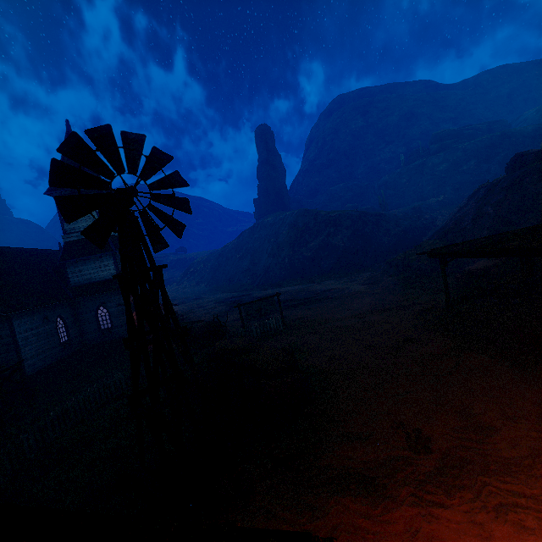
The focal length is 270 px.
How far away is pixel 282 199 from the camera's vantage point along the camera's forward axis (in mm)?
79188

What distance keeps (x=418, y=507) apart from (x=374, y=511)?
0.79 metres

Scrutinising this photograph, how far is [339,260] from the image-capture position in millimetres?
41688

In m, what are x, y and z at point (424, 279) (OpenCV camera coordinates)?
(13.41, 0.78, 23.64)

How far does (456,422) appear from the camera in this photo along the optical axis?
6.77 metres

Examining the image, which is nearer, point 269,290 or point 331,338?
point 331,338

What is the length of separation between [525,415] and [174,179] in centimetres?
1027

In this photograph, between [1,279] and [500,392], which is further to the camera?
[1,279]

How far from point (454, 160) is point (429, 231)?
26.5m

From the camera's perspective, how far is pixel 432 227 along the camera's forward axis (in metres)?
45.4

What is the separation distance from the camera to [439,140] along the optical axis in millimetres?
67250

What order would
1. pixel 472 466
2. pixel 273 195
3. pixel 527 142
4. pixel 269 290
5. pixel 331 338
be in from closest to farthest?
pixel 472 466
pixel 331 338
pixel 269 290
pixel 527 142
pixel 273 195

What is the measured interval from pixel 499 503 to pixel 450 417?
2.33 meters

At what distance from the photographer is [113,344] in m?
22.4

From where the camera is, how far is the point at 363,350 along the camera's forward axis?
40.0ft

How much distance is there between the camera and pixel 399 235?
4250 centimetres

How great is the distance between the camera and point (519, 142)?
51719 mm

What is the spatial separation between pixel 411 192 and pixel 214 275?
167ft

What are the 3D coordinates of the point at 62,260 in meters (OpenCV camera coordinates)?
(-16.59, -0.84, 21.53)

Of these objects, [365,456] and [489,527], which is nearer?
[489,527]

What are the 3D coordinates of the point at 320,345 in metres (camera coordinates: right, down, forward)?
(2.55, 3.81, 13.92)

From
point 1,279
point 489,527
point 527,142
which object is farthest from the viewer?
point 527,142

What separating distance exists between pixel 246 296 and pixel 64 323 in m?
21.1
